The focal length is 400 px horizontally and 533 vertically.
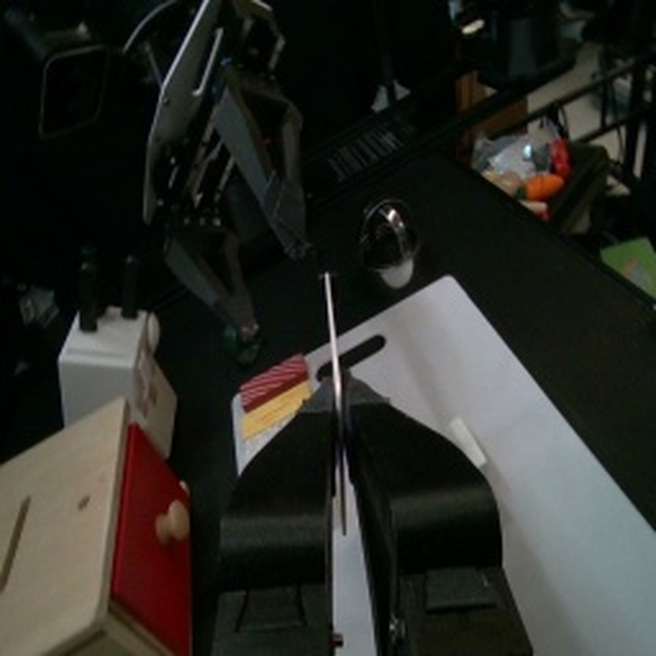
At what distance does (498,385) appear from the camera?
0.380 m

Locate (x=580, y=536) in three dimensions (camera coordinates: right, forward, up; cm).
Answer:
(18.1, 28.6, -11.1)

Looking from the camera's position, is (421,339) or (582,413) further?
(421,339)

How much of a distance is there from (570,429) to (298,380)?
0.258 meters

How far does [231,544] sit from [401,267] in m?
0.438

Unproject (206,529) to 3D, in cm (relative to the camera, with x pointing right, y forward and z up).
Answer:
(-11.2, 36.6, -13.6)

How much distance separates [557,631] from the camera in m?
0.256

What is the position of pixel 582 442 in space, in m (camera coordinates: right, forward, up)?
(0.209, 0.327, -0.068)

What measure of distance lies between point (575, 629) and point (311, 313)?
1.168ft

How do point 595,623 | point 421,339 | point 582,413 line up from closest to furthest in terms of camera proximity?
point 595,623
point 582,413
point 421,339

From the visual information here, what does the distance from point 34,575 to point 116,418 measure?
92 mm

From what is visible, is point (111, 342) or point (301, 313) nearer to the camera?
point (111, 342)

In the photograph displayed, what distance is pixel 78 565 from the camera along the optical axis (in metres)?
0.242

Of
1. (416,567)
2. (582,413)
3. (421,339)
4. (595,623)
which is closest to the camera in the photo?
(416,567)

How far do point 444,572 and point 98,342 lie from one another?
15.54 inches

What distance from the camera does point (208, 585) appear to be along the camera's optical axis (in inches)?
13.16

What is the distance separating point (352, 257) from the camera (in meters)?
0.570

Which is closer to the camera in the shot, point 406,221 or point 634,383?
point 634,383

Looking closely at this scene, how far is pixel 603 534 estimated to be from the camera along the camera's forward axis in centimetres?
28.3

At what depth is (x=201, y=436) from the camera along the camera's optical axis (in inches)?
17.22

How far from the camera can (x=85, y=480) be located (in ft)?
0.922

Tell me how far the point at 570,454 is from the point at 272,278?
1.338 feet

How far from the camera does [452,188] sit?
614mm
